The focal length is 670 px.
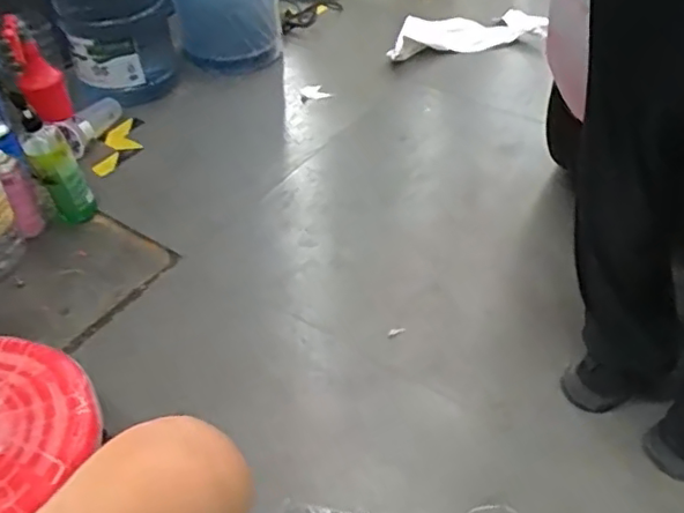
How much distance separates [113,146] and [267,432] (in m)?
0.829

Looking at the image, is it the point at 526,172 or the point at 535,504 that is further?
the point at 526,172

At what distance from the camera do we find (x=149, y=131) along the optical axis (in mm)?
1553

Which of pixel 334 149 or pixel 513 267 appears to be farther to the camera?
pixel 334 149

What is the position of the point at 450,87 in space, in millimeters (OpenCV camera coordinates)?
(264, -414, 1649)

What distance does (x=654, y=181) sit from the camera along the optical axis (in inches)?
32.75

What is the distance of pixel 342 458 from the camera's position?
3.261 ft

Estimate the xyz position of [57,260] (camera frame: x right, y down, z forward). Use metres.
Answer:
(-0.540, 0.008, 1.278)

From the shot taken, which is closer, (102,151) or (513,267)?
(513,267)

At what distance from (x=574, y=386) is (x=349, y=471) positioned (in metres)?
0.363

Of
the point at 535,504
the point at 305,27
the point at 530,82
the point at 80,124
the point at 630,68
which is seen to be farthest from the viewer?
the point at 305,27

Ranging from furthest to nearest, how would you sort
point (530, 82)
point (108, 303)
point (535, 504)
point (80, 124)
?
point (530, 82) → point (80, 124) → point (108, 303) → point (535, 504)

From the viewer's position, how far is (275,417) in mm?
1052

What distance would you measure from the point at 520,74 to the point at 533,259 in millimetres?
588

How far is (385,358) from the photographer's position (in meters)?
1.113

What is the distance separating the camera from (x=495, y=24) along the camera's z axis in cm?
179.9

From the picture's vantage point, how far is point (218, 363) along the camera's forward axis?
111.6 cm

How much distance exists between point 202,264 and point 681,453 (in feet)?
2.780

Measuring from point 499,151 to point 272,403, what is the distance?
0.776 metres

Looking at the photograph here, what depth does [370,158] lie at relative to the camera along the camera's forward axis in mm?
1473

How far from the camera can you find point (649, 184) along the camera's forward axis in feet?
2.743

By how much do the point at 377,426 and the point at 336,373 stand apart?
119 mm

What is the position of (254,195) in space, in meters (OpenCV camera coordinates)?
(-0.187, -0.130, 1.447)
